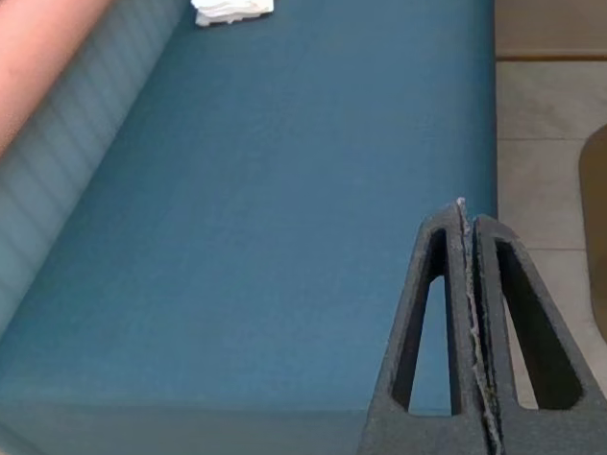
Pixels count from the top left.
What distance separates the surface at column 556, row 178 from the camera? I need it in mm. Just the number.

1240

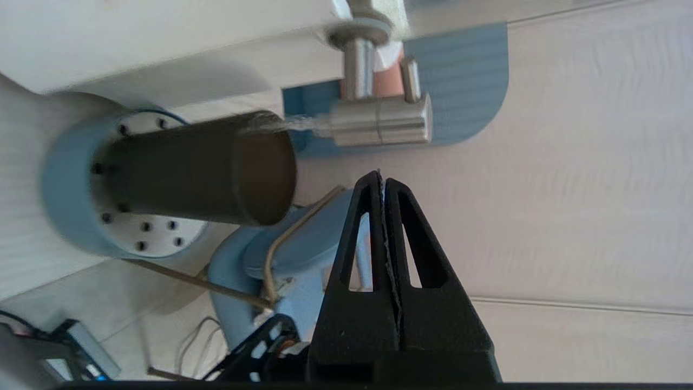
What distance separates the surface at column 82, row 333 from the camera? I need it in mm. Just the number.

1009

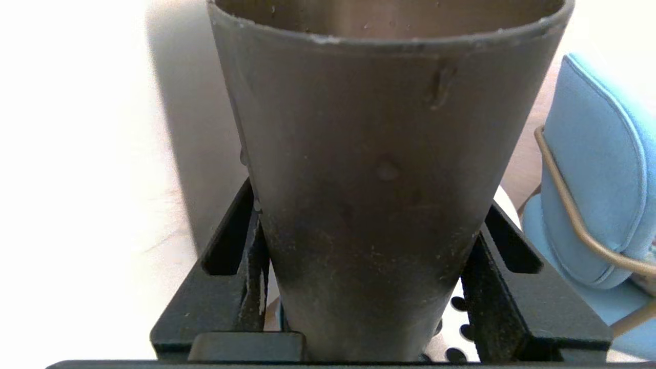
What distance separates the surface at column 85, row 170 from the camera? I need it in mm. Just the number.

86

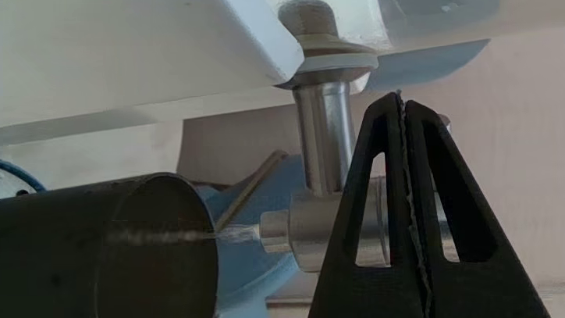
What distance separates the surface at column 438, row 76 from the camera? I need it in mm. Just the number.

1013

